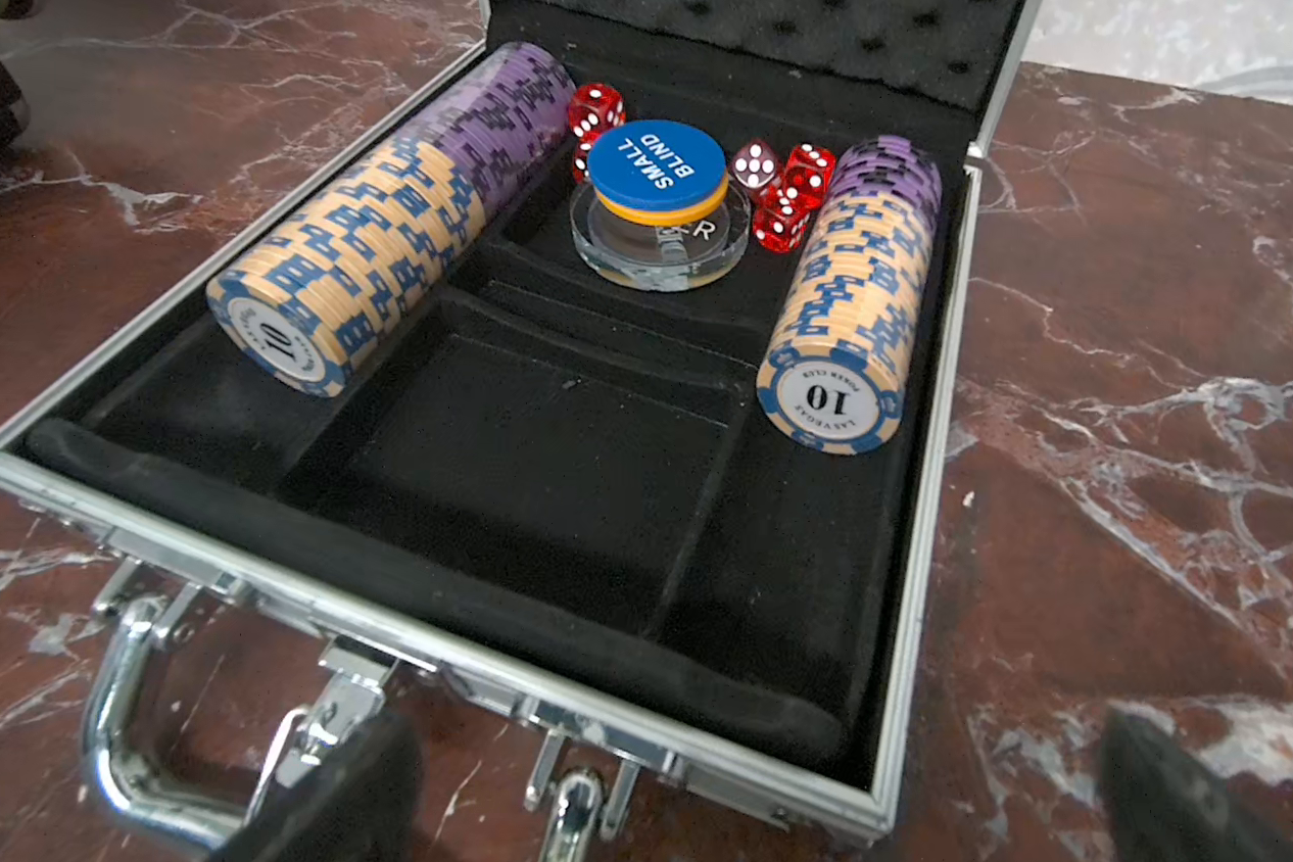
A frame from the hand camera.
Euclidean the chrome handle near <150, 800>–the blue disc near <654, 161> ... 20.0cm
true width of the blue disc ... 4.9cm
